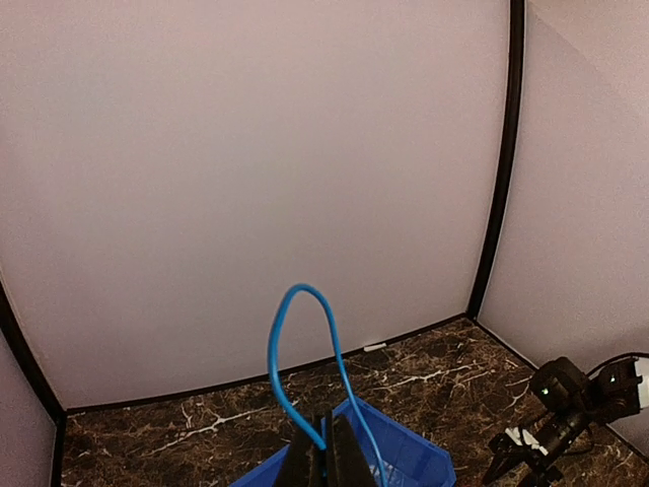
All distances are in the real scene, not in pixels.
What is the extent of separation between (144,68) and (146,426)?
0.668m

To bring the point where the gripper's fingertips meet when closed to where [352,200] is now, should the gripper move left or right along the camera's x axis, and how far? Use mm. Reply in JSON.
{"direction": "right", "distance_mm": 71}

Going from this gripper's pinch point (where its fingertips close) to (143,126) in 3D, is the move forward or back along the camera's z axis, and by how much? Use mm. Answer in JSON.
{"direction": "forward", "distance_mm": 390}

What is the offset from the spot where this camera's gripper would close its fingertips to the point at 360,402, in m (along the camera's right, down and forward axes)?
(0.075, 0.222, 0.473)

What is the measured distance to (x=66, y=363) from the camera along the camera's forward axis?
567mm

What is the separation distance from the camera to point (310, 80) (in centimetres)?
56.4

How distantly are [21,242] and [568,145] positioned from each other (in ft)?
3.793

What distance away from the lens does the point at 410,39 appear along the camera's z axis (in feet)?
1.967

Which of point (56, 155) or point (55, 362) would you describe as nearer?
point (56, 155)

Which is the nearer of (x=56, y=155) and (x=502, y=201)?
(x=56, y=155)

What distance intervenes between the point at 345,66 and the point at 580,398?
0.660m

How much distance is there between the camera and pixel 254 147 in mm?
574

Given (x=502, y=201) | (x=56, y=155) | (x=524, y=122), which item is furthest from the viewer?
(x=502, y=201)

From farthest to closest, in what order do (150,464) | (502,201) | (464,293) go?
1. (464,293)
2. (502,201)
3. (150,464)

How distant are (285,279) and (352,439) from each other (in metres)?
0.635

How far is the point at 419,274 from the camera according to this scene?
0.869 metres

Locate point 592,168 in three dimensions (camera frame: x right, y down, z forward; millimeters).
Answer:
(631, -173, 607)

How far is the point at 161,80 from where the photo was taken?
46.5 cm

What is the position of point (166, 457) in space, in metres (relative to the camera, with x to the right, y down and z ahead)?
(-0.284, 0.403, 0.535)

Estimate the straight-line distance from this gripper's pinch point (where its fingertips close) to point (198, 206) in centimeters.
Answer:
53.7

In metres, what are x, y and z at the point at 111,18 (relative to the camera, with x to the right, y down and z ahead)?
(-0.312, -0.344, 0.388)

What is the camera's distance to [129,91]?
45.0cm

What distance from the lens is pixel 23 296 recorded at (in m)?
0.484

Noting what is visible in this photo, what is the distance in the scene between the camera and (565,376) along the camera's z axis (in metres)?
0.377

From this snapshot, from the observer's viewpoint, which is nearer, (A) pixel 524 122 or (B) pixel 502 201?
(A) pixel 524 122

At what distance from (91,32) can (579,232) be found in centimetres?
105.4

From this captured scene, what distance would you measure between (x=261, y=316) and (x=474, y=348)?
1.874 feet
